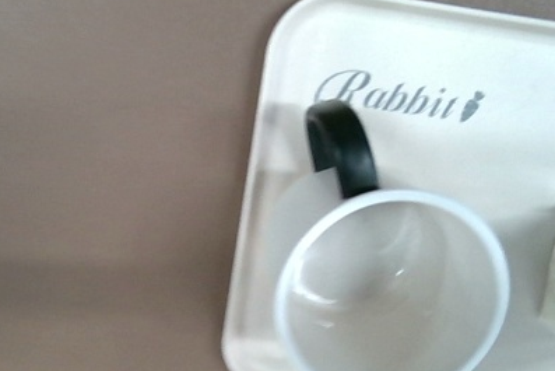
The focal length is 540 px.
the cup located at 392,300, width
No need to be exact. Tell me briefly. Answer: It measures about 117 millimeters.
Straight-line distance, the tray located at 513,115 to the cup located at 392,300? No need to be exact. Tell me briefly. Answer: Somewhere around 117 millimeters.
